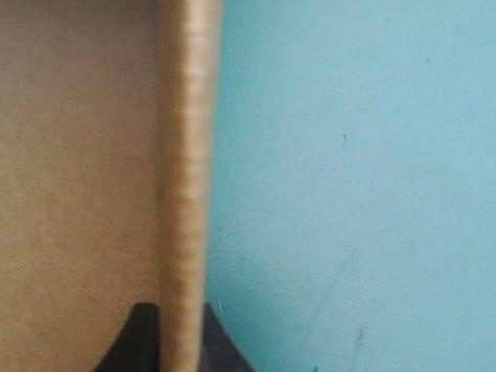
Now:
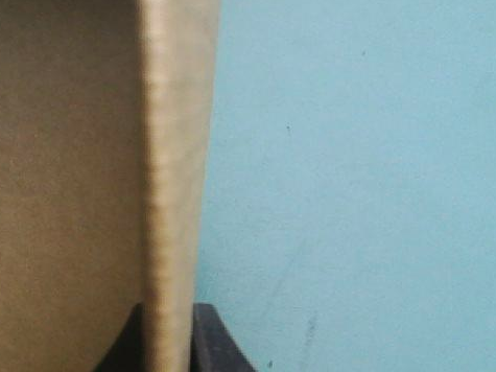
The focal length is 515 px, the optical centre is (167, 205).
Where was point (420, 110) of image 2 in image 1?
[487, 115]
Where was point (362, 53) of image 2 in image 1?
[425, 59]
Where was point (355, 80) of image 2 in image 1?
[416, 87]
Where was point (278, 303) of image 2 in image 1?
[326, 310]
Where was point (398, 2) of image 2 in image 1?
[465, 6]
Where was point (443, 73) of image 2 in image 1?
out of view
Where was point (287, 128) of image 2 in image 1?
[342, 136]
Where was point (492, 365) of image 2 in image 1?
out of view
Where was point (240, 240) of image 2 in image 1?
[290, 247]
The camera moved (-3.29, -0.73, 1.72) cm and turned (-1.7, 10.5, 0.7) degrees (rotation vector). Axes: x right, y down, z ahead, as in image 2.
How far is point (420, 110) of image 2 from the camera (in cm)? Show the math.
Same point in image 1: (487, 115)
Lens distortion: small
With the camera's turn undone = (487, 115) rotated by (1.7, -10.5, -0.7) degrees = (369, 105)
Parallax in x = 369 - 420 = -51 px
Pixels from centre = 369 - 167 = 202 px
Depth = (focal length × move right - pixels from centre × move ahead) / parallax = (515 × (-3.29) - 202 × 1.72) / (-51) = (-1694.35 - 347.44) / (-51) = -2041.79 / (-51) = 40.0 cm
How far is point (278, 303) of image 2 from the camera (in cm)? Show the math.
Same point in image 1: (326, 310)
Lens distortion: small
With the camera's turn undone = (326, 310) rotated by (1.7, -10.5, -0.7) degrees = (228, 289)
Parallax in x = 228 - 278 = -50 px
Pixels from centre = 228 - 167 = 61 px
Depth = (focal length × move right - pixels from centre × move ahead) / parallax = (515 × (-3.29) - 61 × 1.72) / (-50) = (-1694.35 - 104.92) / (-50) = -1799.27 / (-50) = 36.0 cm
